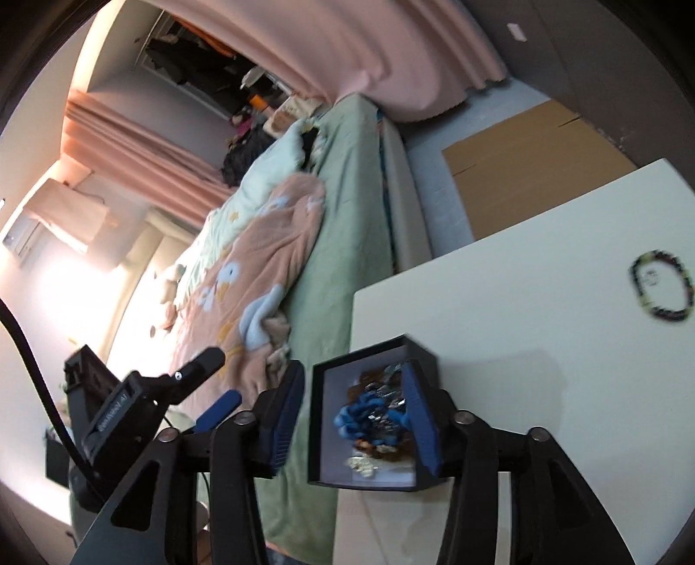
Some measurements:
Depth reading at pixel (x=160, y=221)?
approx. 1835 mm
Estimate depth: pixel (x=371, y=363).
approx. 225 mm
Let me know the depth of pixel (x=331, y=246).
approx. 453 mm
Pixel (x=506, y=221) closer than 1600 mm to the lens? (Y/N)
Y
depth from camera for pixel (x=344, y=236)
approx. 447 mm
